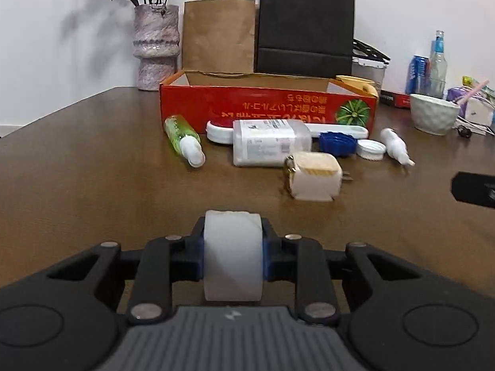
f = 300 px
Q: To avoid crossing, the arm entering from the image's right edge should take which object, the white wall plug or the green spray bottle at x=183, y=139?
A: the white wall plug
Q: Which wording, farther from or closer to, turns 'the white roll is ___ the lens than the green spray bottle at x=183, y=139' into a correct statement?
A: closer to
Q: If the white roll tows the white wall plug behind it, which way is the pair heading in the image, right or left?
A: left
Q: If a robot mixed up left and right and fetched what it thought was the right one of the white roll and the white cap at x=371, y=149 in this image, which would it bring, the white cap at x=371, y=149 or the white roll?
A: the white roll
